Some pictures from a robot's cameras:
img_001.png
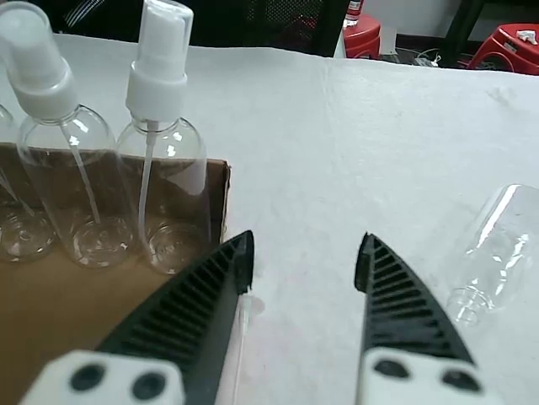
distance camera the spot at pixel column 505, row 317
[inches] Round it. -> 9 in
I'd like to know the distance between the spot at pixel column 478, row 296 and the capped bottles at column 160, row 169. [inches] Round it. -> 8 in
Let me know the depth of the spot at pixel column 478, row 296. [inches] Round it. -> 10 in
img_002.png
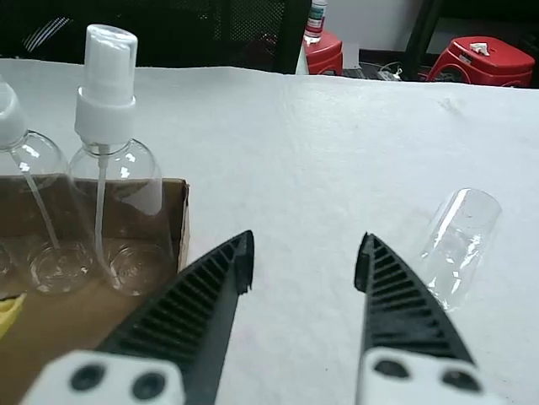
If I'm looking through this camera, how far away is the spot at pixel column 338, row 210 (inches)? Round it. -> 12 in
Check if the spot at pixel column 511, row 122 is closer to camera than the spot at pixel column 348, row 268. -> No
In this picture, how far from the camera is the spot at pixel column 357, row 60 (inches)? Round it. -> 78 in
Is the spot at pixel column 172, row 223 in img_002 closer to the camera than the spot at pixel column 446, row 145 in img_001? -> Yes
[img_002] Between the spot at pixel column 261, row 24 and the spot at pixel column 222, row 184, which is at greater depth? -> The spot at pixel column 261, row 24
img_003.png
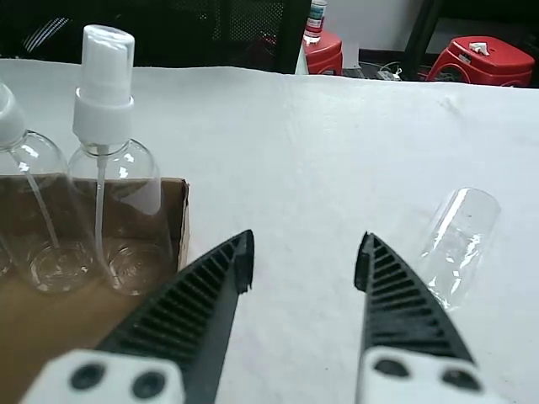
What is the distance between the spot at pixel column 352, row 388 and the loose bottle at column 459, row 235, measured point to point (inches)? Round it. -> 6 in
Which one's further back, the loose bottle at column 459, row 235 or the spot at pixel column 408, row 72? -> The spot at pixel column 408, row 72
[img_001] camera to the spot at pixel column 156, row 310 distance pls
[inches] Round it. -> 4 in
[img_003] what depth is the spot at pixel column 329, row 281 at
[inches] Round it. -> 10 in
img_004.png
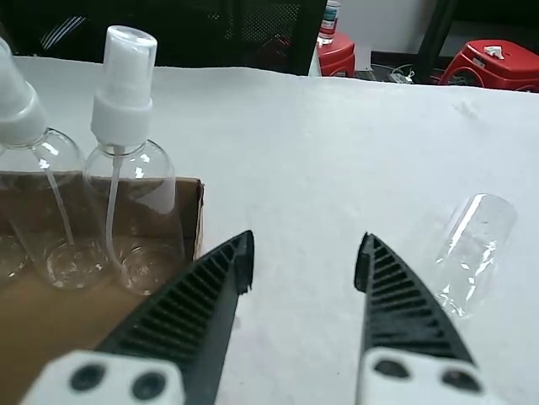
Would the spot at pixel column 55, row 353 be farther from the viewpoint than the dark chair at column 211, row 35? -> No
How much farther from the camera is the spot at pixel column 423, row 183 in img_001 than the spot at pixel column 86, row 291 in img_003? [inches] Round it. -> 4 in
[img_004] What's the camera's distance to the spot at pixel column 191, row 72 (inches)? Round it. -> 17 in
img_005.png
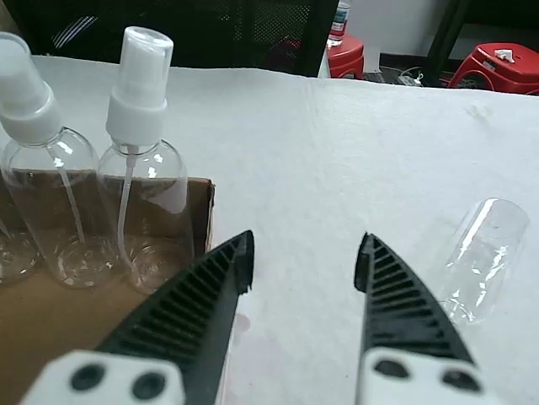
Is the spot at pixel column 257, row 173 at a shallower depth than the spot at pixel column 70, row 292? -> No
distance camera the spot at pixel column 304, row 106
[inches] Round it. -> 16 in
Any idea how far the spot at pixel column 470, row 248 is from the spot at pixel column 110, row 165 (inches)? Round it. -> 10 in
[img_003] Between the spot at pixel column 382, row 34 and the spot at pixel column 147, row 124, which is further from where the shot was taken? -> The spot at pixel column 382, row 34
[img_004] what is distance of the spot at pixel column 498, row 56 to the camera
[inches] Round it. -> 40 in
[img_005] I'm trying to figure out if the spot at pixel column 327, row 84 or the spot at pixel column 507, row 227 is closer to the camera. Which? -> The spot at pixel column 507, row 227
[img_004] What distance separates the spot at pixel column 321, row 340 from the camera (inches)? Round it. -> 9 in
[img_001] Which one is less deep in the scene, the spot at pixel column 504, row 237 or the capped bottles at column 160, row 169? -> The capped bottles at column 160, row 169
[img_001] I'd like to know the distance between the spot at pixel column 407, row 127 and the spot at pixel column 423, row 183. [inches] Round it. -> 3 in
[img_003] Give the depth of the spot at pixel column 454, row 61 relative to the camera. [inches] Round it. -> 42 in
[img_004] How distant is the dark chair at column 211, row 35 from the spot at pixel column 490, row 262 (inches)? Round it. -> 16 in
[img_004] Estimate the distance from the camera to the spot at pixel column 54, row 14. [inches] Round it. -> 19 in
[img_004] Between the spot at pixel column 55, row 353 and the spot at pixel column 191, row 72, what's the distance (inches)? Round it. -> 12 in
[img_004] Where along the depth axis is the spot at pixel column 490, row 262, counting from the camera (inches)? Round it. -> 11 in
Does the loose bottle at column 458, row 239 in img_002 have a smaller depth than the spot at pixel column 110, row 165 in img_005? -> No
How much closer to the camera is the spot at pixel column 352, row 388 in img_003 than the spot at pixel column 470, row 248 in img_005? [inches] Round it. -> 3 in
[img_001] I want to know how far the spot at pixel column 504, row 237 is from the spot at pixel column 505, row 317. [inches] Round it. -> 3 in
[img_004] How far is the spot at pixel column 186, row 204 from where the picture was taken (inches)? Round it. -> 9 in
